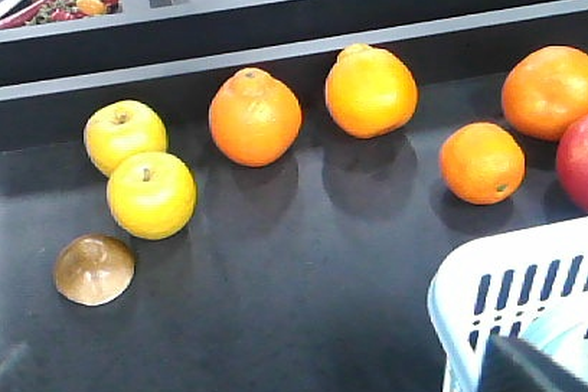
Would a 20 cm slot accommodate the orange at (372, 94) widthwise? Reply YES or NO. YES.
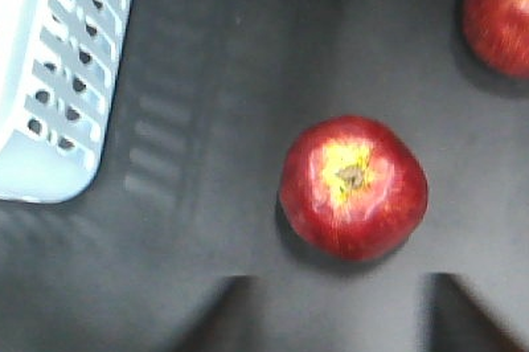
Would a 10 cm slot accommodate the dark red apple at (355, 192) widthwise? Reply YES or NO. YES.
